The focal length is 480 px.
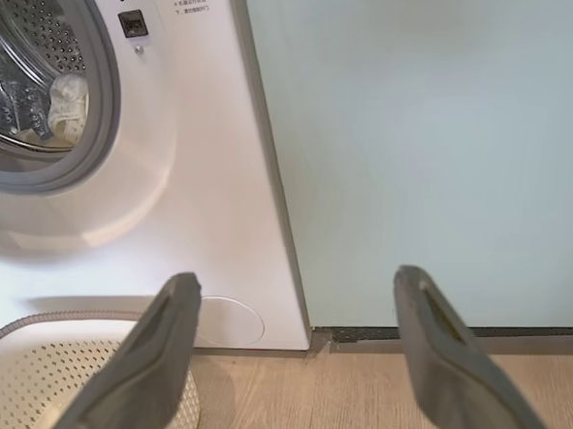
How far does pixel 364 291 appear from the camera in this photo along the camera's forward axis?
1.931ft

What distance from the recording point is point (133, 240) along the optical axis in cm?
59.4

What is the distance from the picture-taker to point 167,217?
56.1 cm

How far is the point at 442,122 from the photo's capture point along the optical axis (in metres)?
0.44

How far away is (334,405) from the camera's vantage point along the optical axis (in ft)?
2.10

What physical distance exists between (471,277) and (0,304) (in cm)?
68.1

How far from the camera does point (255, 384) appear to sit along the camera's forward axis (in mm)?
686

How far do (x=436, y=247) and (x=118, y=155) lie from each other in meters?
0.37

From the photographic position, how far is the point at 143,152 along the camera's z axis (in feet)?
1.73

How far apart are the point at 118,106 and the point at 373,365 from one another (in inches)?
18.83

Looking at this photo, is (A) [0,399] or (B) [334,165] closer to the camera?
(B) [334,165]

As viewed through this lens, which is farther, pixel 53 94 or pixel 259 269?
pixel 53 94

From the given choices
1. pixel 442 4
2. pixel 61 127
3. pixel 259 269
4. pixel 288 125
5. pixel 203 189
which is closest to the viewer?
pixel 442 4

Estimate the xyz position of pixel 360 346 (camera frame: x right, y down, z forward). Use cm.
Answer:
(11.0, 19.8, 70.7)

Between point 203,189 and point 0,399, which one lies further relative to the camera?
point 0,399

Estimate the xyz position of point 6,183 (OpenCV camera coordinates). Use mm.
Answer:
(-344, -38, 590)

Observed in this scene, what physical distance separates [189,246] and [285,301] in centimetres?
14.4

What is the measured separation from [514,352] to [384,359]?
0.18 m

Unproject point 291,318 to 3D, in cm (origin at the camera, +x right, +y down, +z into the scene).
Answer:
(0.7, 14.1, 64.2)

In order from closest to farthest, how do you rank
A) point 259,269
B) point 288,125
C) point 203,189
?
point 288,125 → point 203,189 → point 259,269

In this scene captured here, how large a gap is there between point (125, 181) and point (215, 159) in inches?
5.08

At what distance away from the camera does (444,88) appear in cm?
41.6

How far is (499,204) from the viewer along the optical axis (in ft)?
1.58
